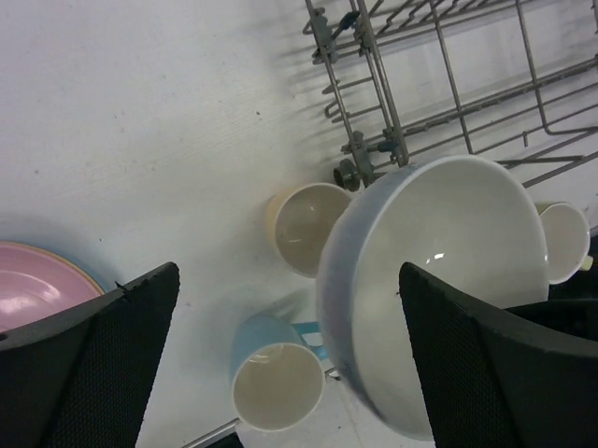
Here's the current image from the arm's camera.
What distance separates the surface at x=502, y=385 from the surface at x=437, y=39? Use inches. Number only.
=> 17.3
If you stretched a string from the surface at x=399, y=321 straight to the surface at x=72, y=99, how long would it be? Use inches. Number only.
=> 13.4
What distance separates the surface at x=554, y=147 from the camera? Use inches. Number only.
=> 18.8
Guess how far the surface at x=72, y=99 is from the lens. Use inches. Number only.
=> 13.0
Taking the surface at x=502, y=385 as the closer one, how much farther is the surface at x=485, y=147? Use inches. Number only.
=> 14.9
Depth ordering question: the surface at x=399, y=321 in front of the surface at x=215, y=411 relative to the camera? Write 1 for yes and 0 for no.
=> 1
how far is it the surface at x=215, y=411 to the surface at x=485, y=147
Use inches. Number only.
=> 17.7
